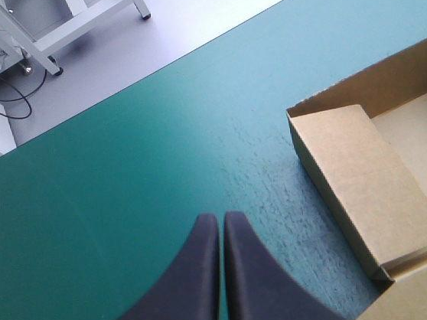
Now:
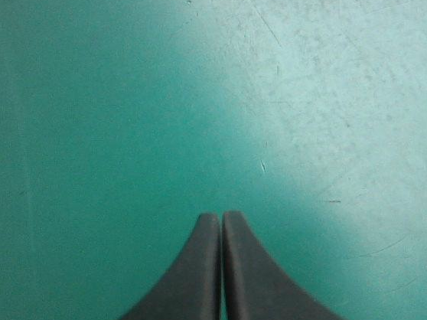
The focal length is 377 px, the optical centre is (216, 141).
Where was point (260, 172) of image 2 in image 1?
out of view
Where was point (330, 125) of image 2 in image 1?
out of view
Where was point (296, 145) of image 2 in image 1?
out of view
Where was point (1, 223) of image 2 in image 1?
out of view
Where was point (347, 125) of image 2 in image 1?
out of view
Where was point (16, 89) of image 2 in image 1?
out of view
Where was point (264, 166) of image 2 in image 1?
out of view
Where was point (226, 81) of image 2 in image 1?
out of view
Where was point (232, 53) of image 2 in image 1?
out of view
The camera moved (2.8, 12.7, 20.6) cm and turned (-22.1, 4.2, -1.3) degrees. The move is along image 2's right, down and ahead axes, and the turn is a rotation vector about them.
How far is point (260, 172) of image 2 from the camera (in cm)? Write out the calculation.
Match in image 1: out of view, so can't triangulate
Depth ≈ 26.4 cm
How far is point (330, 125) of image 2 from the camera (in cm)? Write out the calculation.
Match in image 1: out of view, so can't triangulate
Depth ≈ 25.7 cm
